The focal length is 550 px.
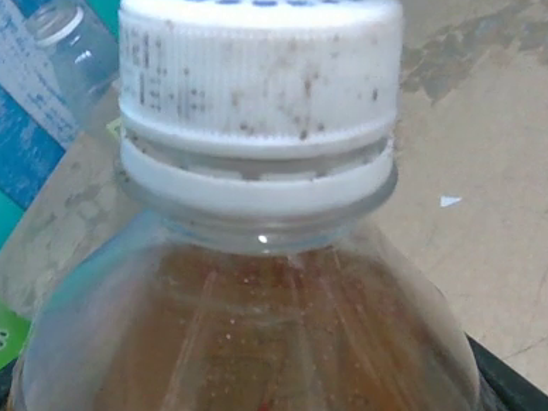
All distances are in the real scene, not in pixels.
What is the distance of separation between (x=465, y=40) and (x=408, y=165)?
0.14 m

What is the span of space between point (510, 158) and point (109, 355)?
1.156 feet

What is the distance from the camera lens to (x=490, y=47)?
44.5 centimetres

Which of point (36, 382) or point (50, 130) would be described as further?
point (50, 130)

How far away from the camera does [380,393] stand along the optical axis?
2.47 inches

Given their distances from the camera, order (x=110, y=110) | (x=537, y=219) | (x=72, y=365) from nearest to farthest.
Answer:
(x=72, y=365)
(x=537, y=219)
(x=110, y=110)

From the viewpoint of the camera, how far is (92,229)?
0.54 meters

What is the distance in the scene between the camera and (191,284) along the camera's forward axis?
65mm

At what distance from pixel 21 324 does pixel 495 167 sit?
1.120 ft

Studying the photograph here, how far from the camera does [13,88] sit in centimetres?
63.2

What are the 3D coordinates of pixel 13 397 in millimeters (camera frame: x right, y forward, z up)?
(-33, 69, -24)

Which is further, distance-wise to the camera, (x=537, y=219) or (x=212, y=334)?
(x=537, y=219)

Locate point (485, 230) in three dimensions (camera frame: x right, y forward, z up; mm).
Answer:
(128, 342, -15)

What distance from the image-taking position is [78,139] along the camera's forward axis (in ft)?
2.23

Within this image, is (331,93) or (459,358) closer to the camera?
(331,93)

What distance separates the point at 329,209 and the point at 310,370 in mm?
20

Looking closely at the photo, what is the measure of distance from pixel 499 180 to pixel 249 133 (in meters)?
0.35

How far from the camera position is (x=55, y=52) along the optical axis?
36.8cm

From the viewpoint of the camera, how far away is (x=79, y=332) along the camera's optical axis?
0.229 feet

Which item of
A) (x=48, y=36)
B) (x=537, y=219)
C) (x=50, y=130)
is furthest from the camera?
(x=50, y=130)

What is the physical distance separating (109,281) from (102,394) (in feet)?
0.06

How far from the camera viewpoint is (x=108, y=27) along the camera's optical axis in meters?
0.76

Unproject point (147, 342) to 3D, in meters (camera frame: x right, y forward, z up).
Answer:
(-0.015, 0.065, -0.016)
